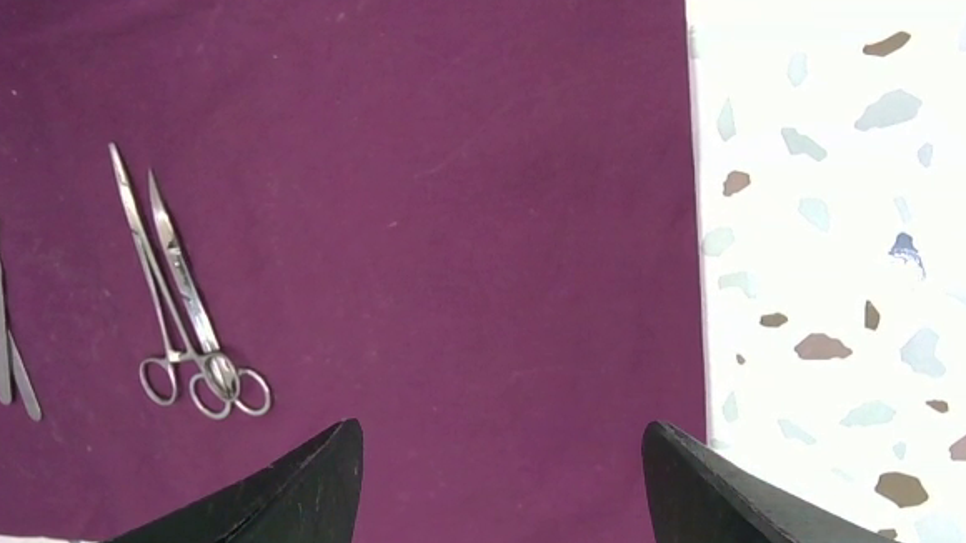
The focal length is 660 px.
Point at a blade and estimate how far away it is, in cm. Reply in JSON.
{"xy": [164, 224], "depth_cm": 32.7}
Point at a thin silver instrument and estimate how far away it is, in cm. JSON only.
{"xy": [219, 373], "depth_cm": 35.3}
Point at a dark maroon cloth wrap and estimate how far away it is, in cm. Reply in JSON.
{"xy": [418, 155], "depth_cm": 27.8}
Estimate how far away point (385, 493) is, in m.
0.353
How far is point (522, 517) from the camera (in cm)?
33.3
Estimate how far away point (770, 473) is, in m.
0.288
